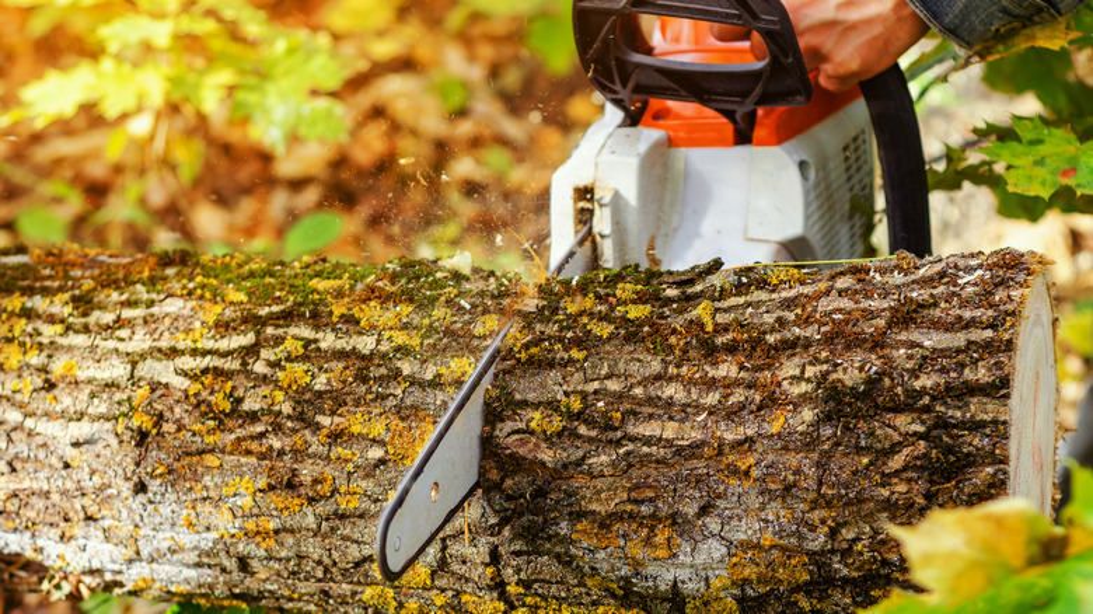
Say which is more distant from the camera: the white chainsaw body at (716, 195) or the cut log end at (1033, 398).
The white chainsaw body.
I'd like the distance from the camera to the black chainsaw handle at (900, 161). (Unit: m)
0.831 m.
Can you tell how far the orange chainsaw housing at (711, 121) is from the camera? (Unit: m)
0.821 m.
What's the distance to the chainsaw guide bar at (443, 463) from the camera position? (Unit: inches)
25.0 in.
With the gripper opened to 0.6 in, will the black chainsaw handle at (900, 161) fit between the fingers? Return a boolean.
False
